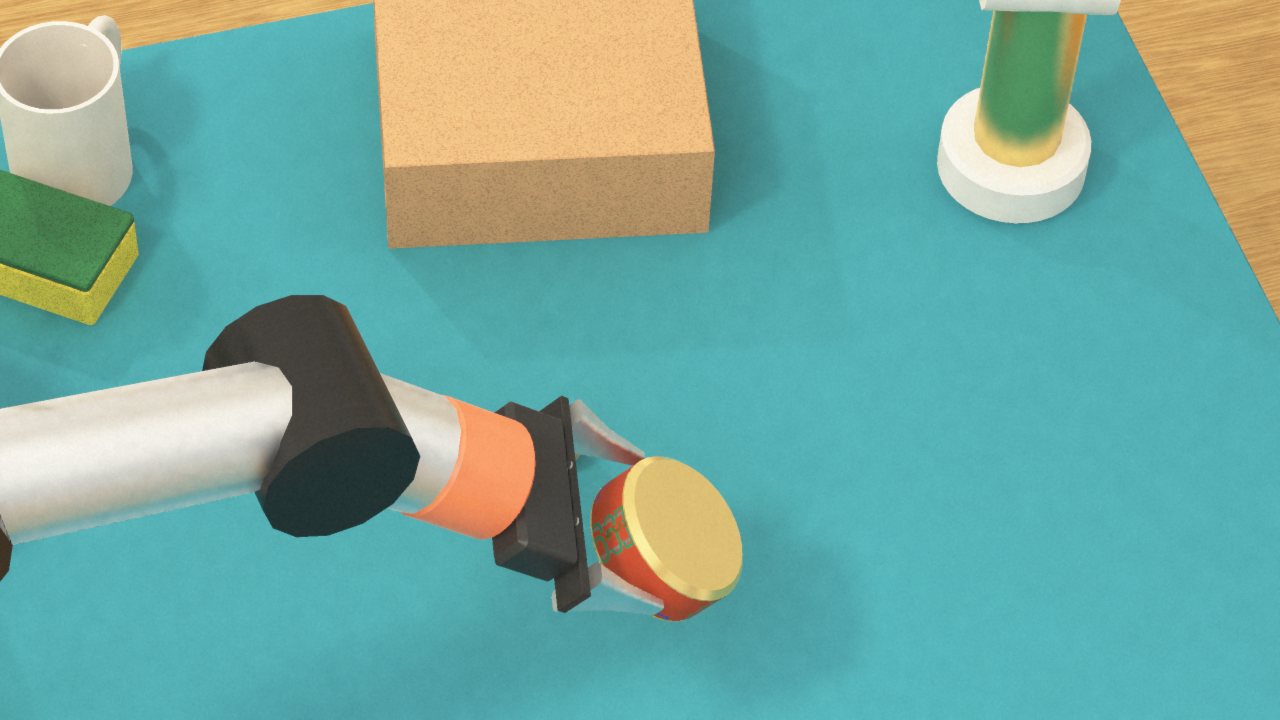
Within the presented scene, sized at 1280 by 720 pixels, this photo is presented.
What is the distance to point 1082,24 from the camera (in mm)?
1994

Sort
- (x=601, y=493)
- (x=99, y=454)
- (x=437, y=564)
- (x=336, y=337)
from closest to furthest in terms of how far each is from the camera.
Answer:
(x=99, y=454) < (x=336, y=337) < (x=601, y=493) < (x=437, y=564)

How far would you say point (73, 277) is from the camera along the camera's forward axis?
6.522 ft

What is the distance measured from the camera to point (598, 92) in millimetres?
2041

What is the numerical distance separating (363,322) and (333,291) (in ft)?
0.101

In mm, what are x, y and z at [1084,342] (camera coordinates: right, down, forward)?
(272, -11, 2034)

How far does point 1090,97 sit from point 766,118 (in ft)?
0.699

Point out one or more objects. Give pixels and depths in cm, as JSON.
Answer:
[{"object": "mug", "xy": [76, 134], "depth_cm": 200.8}]

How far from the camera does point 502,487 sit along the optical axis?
1.667 meters

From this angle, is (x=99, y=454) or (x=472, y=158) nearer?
(x=99, y=454)

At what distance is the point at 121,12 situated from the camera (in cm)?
313.5

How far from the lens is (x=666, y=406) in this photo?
1993 mm

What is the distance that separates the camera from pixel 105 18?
2.060m

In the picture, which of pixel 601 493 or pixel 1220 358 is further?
pixel 1220 358

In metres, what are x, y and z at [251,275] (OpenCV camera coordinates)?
(-0.239, -0.052, 2.044)

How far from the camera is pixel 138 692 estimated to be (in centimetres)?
185.7

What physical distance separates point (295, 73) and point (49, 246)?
0.229 metres

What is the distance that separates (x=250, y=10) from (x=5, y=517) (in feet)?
5.609
